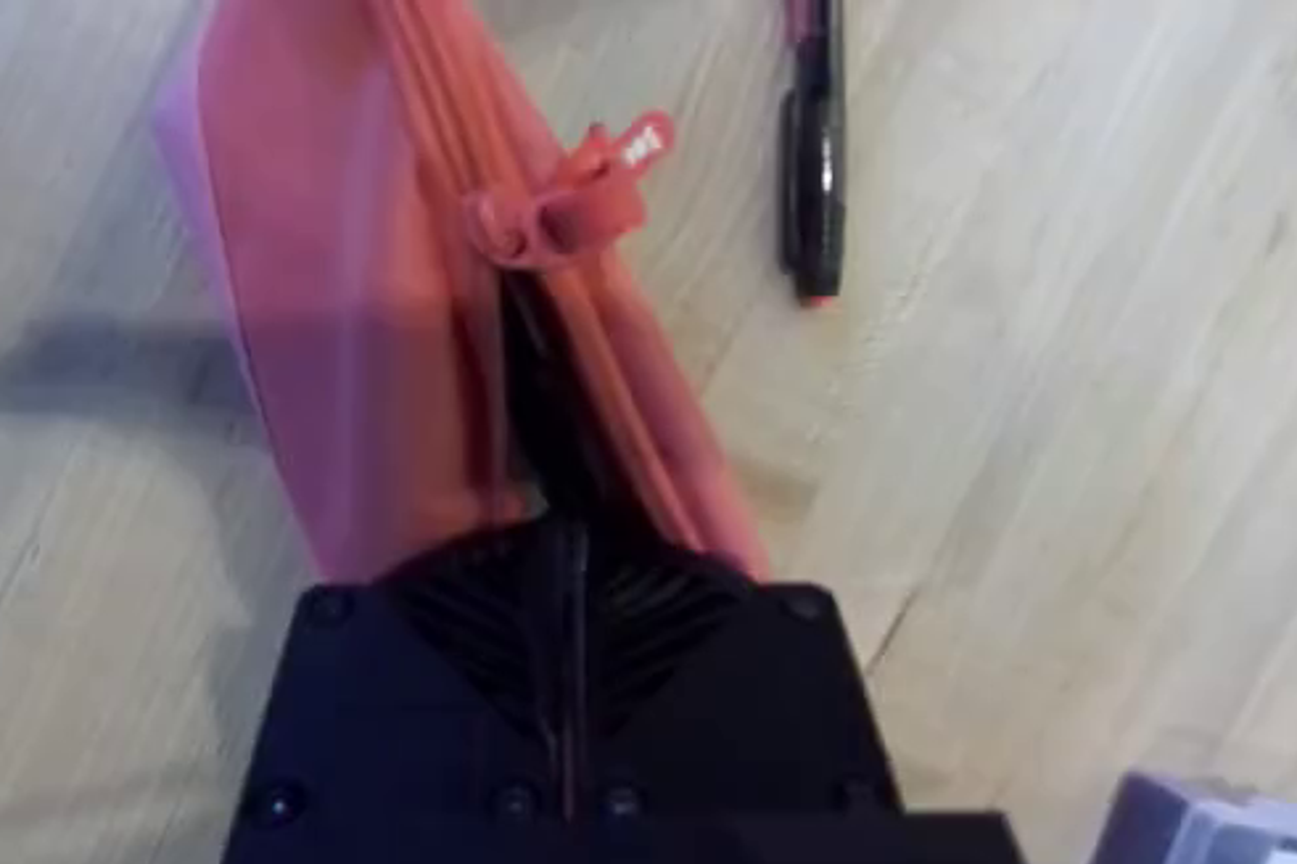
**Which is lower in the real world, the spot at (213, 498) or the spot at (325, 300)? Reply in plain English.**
Of the spot at (213, 498) and the spot at (325, 300), the spot at (213, 498) is lower.

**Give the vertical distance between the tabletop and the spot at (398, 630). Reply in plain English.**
Measured up from the tabletop, the spot at (398, 630) is at 13.1cm.

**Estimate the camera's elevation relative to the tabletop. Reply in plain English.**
The camera is 25.5cm above the tabletop.

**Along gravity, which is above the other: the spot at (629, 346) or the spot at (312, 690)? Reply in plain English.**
The one that's higher is the spot at (312, 690).

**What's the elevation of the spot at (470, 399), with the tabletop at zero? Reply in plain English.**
Measured up from the tabletop, the spot at (470, 399) is at 9.8cm.

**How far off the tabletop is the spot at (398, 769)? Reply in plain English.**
Measured up from the tabletop, the spot at (398, 769) is at 15.3cm.

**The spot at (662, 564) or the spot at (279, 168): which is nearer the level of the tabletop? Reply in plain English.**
Of the spot at (662, 564) and the spot at (279, 168), the spot at (279, 168) is lower.

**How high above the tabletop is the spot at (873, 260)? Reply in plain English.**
Relative to the tabletop, the height of the spot at (873, 260) is 0.0cm.

